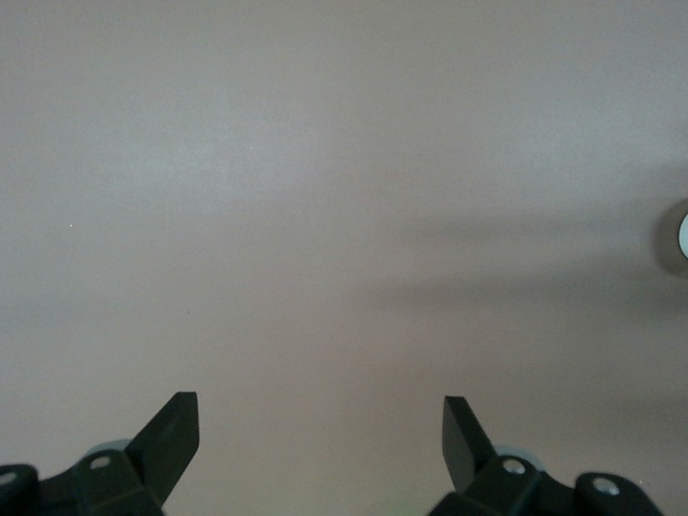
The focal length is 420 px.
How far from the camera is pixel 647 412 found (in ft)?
2.074

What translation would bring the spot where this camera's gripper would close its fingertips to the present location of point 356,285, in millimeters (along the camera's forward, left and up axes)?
(443, -23, 29)

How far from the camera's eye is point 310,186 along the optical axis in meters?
0.585

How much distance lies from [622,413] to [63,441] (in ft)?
2.854

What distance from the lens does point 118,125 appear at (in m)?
0.572

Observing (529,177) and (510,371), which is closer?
(529,177)

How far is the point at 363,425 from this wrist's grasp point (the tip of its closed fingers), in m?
0.516

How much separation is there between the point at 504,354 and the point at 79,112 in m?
0.699

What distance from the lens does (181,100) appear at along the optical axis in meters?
0.567

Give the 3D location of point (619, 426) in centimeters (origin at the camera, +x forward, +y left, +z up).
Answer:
(63.7, -42.0, -25.2)

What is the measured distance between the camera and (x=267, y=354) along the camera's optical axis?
2.051 ft

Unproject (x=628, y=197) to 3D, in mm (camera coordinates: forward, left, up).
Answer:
(586, -398, 93)

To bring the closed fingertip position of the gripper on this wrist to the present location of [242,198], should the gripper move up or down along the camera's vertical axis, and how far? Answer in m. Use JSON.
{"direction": "up", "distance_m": 0.153}

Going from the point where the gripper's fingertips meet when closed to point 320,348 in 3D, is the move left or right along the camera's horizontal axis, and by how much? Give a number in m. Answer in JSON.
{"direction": "left", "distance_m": 0.029}

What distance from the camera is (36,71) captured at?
561 millimetres

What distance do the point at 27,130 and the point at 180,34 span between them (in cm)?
25.2

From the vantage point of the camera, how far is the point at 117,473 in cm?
10.5

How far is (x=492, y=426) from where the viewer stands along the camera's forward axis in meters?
0.640

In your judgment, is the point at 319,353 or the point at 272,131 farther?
the point at 319,353

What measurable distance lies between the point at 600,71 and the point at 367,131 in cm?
32.5

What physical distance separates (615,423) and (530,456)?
13.8 centimetres

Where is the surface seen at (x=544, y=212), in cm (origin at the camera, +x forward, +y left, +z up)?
(58.9, -28.0, 7.2)

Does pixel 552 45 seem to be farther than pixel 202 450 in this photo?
No

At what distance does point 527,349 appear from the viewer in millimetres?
621

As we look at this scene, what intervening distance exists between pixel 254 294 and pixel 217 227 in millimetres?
109
